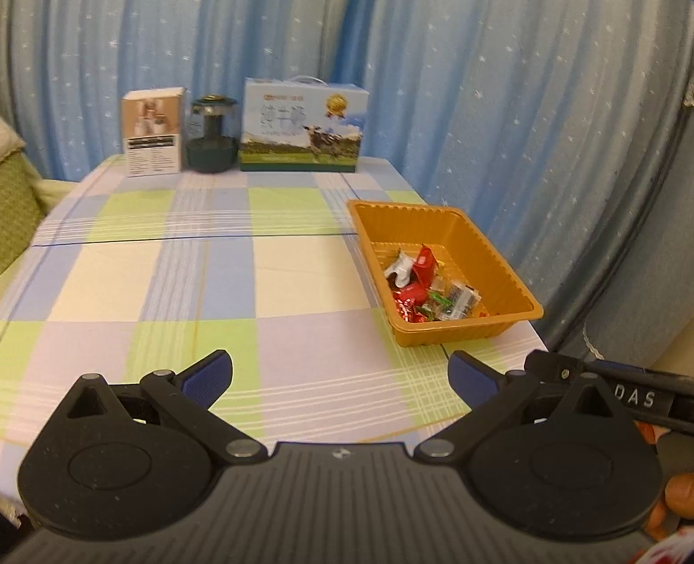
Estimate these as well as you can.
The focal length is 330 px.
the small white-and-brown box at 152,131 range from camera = 56.4 cm
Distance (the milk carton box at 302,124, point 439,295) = 48.6 cm
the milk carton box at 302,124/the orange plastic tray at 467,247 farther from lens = the milk carton box
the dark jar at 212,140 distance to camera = 64.2 cm
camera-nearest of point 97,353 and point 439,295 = point 97,353
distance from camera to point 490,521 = 4.0 cm
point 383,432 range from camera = 29.8 cm
